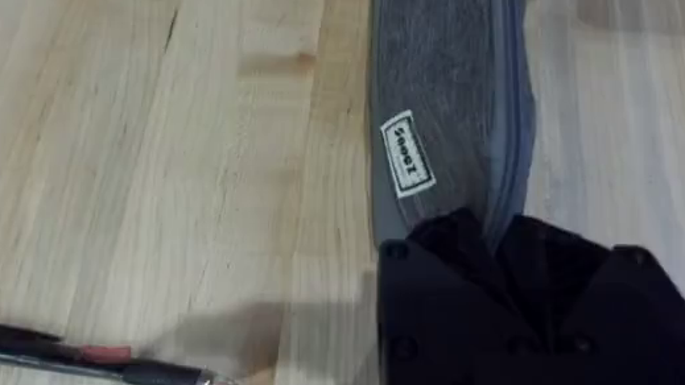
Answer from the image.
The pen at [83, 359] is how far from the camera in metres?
about 0.236 metres
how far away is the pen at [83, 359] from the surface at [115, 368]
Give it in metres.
about 0.017 metres
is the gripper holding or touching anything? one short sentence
The gripper appears to be touching the end of a grey fabric pouch with a white label.
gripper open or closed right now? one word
closed
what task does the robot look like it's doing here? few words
handling a zippered pouch
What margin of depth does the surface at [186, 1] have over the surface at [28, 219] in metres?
about 0.042 metres
